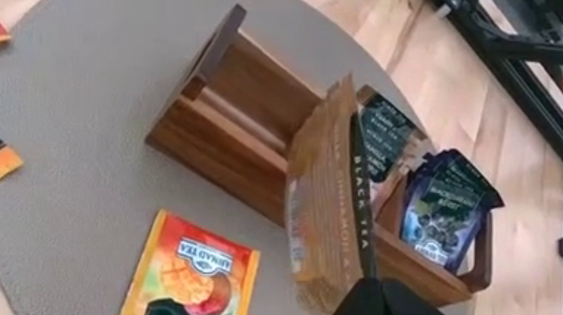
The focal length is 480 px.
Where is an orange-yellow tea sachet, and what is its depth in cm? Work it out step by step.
Pixel: (183, 312)
Endpoints: (135, 274), (246, 314)
Span in pixels = √((246 − 135)² + (314 − 274)²) = 118 px
Real span ≈ 6.4 cm
Depth = focal length × real span / span in pixels = 480 × 6.4 / 118 = 26.0 cm
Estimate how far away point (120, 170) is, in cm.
26.0
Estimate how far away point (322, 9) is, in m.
0.441
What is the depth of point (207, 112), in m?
0.254
